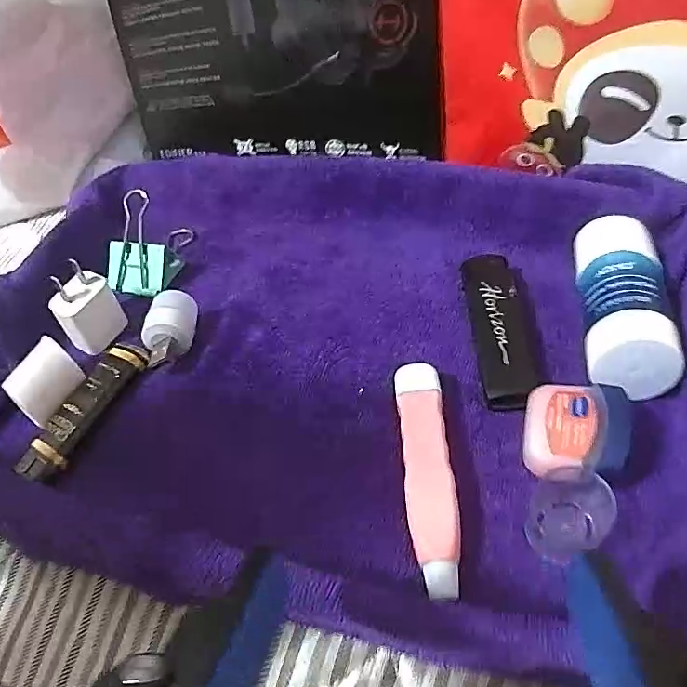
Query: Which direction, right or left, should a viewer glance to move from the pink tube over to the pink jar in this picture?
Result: right
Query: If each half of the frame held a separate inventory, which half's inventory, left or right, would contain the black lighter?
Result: right
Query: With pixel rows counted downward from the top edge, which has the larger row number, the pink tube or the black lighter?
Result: the pink tube
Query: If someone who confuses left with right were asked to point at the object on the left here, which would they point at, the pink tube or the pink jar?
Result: the pink jar
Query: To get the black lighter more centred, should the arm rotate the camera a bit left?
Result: no
